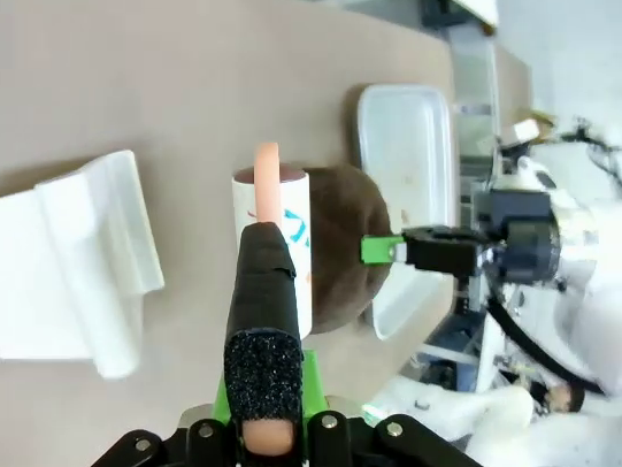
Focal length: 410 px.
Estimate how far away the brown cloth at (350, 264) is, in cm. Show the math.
Physical span ≈ 14.3 cm
Endpoints: (347, 164), (352, 321)
Span in the image = √((352 - 347)² + (321 - 164)²) = 157 px
Depth = focal length · physical span / span in the image = 410 · 14.3 / 157 = 37.3 cm
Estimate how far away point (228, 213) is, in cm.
37.4
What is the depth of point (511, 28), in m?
2.628
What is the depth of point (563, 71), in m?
2.458
